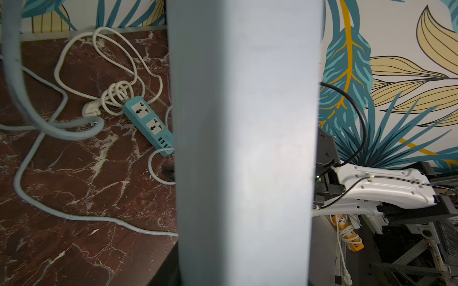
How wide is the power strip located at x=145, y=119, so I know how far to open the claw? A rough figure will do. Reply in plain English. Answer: Close to 6 cm.
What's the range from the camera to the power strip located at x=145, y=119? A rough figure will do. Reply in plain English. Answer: Looks like 41 cm.
